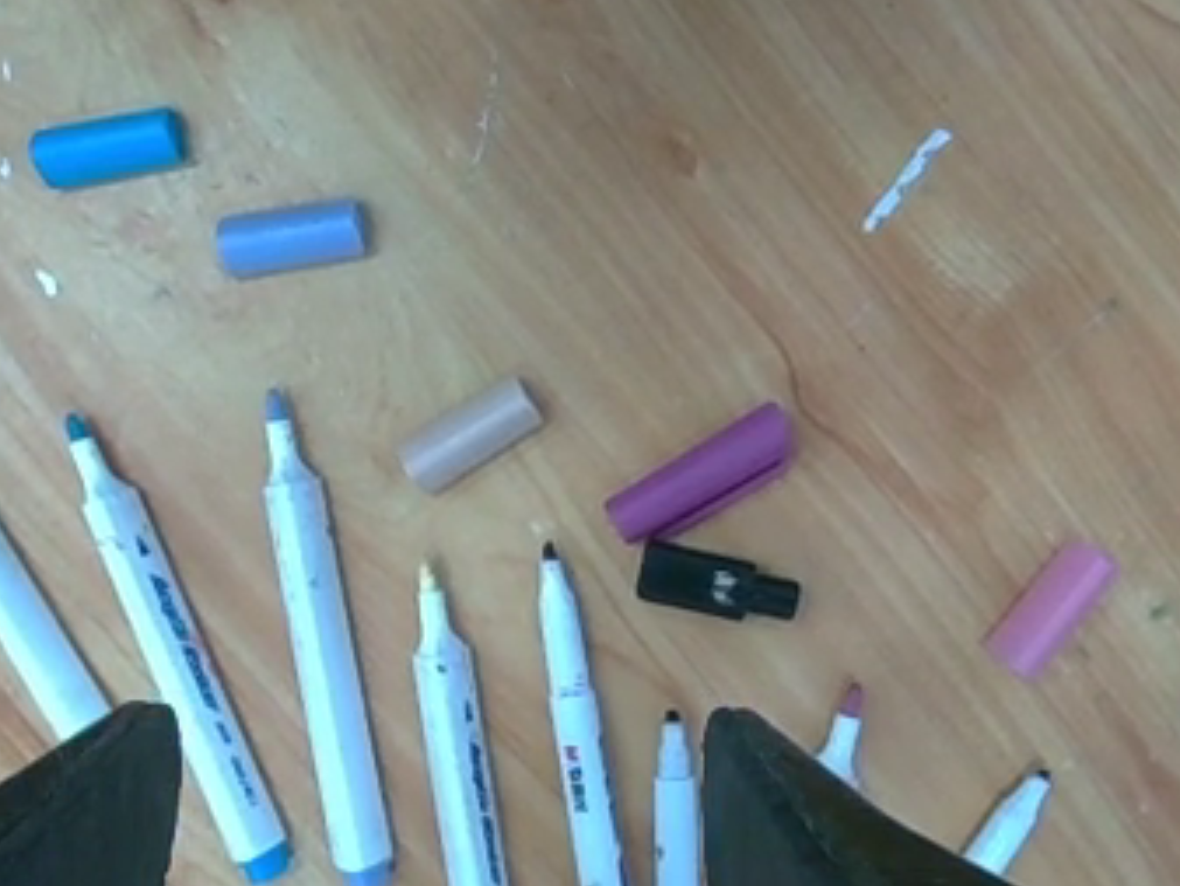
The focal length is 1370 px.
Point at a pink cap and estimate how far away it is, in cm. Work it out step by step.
Position in the image: (1059, 597)
Edges: (1006, 666), (1098, 552)
Apparent span = √((1098 − 1006)² + (666 − 552)²) = 146 px
Physical span ≈ 3.1 cm
Distance = focal length × physical span ÷ apparent span = 1370 × 3.1 ÷ 146 = 29.1 cm
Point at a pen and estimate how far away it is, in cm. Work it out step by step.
Position in the image: (134, 558)
Edges: (73, 414), (272, 877)
Apparent span = √((272 − 73)² + (877 − 414)²) = 504 px
Physical span ≈ 11.1 cm
Distance = focal length × physical span ÷ apparent span = 1370 × 11.1 ÷ 504 = 30.2 cm
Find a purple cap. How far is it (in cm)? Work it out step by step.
Position in the image: (751, 453)
Edges: (620, 530), (792, 428)
Apparent span = √((792 − 620)² + (530 − 428)²) = 200 px
Physical span ≈ 4.1 cm
Distance = focal length × physical span ÷ apparent span = 1370 × 4.1 ÷ 200 = 28.1 cm
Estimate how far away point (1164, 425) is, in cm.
28.9
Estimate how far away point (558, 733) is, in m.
0.30
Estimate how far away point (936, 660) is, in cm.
29.7
